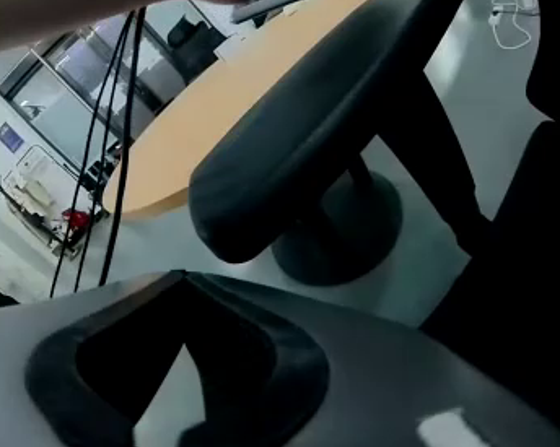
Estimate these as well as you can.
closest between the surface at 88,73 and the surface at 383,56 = The surface at 383,56
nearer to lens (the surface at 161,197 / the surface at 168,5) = The surface at 161,197
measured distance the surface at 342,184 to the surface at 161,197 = 989 millimeters
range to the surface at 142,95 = 3096 millimeters
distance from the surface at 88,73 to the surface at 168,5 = 1819 millimeters
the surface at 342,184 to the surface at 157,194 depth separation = 846 millimeters
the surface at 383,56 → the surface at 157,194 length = 338 millimeters
